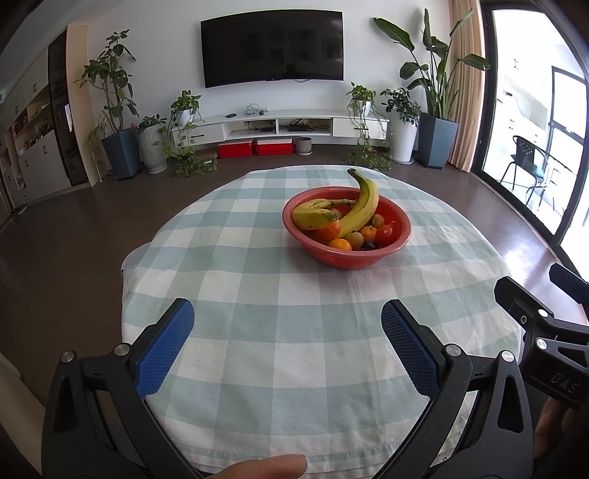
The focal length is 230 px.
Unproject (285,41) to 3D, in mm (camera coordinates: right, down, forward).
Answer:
(-12, -1767, 1514)

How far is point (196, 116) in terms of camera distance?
190.4 cm

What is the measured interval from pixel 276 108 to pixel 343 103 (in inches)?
26.42

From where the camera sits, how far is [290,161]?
1.962 meters

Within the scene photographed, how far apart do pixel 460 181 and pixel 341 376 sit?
2.330 m

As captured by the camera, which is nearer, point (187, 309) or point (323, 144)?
point (187, 309)

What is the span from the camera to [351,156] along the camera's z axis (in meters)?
1.939

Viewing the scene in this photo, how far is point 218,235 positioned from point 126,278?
0.605ft

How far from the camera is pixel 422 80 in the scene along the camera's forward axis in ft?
4.864

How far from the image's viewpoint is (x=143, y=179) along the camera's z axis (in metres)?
1.924

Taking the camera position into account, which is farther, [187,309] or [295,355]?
[295,355]

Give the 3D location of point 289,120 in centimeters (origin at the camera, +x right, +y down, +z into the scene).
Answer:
(1.9, -111.6, 200.5)

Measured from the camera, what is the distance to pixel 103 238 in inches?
48.56

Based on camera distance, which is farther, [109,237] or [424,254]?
[109,237]

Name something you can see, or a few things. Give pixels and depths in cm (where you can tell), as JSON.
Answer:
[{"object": "red tomato", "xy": [385, 234], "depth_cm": 30.8}, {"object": "green-and-white checked cloth", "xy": [276, 332], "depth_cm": 24.2}, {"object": "low white shelf", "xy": [280, 125], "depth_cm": 201.6}, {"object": "red bowl", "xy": [346, 260]}, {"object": "TV", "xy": [272, 46], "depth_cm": 154.7}]

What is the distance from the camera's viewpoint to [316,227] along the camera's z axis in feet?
0.914

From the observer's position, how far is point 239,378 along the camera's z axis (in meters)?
0.196

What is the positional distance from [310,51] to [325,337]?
225.5 cm
